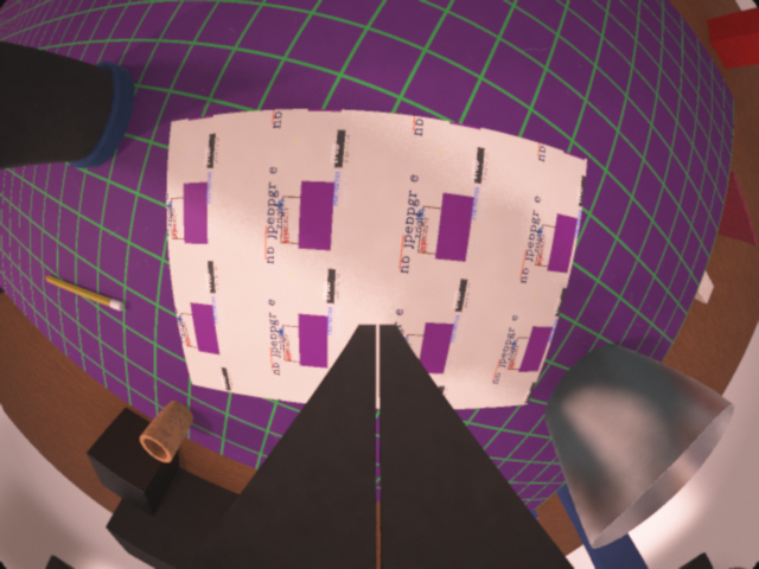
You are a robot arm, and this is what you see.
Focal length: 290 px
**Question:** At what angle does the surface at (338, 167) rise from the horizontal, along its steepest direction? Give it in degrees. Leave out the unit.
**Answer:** 0

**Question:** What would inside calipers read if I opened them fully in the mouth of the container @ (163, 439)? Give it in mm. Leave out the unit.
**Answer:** 25

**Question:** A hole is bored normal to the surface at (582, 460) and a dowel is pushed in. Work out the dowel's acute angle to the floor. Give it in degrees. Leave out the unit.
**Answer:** 8

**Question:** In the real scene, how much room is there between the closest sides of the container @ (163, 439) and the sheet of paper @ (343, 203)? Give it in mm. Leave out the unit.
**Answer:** 34

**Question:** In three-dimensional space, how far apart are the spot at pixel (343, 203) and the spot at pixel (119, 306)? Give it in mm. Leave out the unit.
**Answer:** 208

